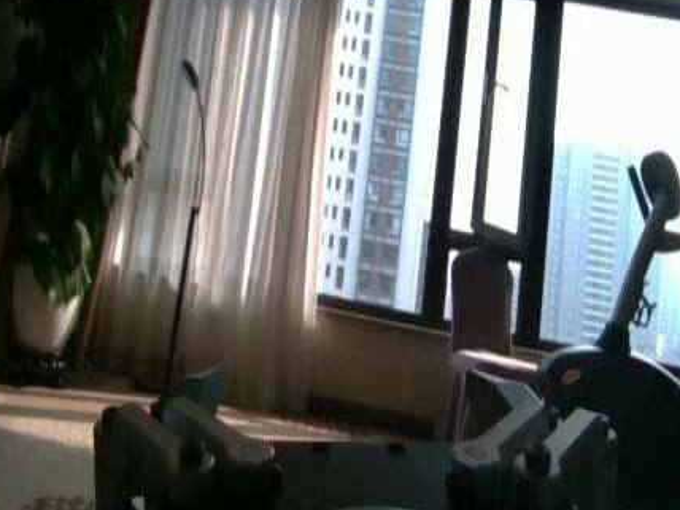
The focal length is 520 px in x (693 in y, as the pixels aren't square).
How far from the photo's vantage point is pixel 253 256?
3.091 m

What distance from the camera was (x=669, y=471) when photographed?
2240 millimetres

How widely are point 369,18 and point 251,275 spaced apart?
1.532 m

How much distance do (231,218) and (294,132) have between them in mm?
558

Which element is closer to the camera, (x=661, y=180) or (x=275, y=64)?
(x=661, y=180)

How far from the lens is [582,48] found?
3.432 meters

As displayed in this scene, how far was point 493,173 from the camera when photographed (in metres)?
3.338

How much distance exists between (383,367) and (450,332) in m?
0.447

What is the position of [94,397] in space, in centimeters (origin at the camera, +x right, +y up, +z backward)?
(-116.8, -50.8, -241.5)

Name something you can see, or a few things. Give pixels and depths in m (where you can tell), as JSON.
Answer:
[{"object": "windows", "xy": [504, 145]}, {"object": "plant", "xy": [59, 158], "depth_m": 2.355}]

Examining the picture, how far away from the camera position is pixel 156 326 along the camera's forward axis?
10.066 feet

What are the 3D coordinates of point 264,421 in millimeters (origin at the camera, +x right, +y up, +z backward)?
(-397, -644, -2683)

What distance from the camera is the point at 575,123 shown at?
3397 millimetres

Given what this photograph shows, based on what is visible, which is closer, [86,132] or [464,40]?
[86,132]

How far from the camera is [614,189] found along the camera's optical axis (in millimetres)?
3371

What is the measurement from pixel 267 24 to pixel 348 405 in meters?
1.864

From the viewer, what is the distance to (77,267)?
244.1cm
